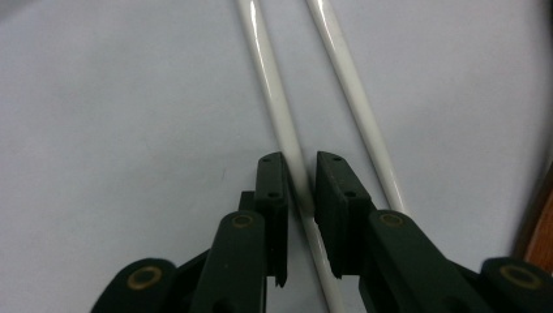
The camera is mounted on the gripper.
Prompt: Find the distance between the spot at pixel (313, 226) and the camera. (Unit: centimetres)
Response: 11.0

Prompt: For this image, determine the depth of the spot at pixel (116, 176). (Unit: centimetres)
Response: 10.6

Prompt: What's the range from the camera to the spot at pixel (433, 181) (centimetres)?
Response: 11.1

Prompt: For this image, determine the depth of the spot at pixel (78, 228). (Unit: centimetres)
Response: 10.7

